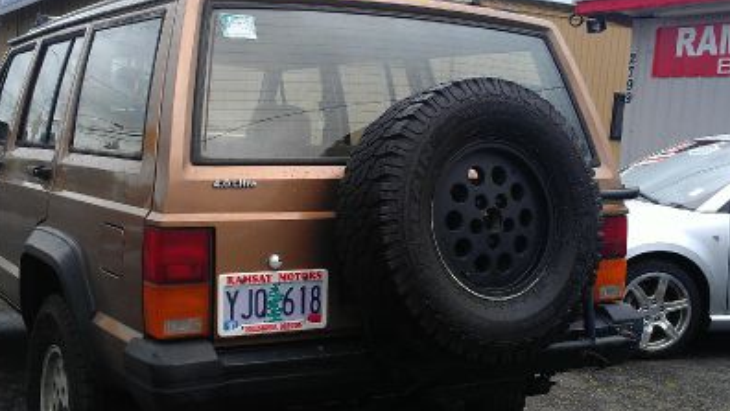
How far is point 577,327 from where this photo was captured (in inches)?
125

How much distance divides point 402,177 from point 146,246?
29.4 inches

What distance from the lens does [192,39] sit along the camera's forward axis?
2.82 meters

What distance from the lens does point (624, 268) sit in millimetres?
3467

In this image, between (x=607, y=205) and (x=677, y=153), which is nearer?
(x=607, y=205)

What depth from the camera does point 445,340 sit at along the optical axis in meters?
2.60

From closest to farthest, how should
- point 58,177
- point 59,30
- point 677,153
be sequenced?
point 58,177, point 59,30, point 677,153

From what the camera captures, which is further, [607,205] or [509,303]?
[607,205]

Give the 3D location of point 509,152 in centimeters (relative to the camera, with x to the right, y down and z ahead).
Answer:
(43, -16, 280)

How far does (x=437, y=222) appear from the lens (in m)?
2.67

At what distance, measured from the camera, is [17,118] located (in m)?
4.16

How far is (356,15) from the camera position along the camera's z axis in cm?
317

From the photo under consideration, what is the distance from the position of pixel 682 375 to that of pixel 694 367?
23cm

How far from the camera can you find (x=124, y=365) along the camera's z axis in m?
2.65

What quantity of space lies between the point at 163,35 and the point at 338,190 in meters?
0.76

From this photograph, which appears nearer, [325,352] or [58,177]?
[325,352]

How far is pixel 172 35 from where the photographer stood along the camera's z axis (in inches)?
113

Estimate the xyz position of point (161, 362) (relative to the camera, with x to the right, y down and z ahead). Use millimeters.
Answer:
(-560, 431, 2521)

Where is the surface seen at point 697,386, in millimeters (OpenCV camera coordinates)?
(1872, 1021, 5369)

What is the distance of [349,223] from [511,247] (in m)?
0.49

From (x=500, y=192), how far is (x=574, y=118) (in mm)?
870

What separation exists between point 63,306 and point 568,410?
277 cm

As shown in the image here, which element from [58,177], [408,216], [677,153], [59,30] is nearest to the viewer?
[408,216]
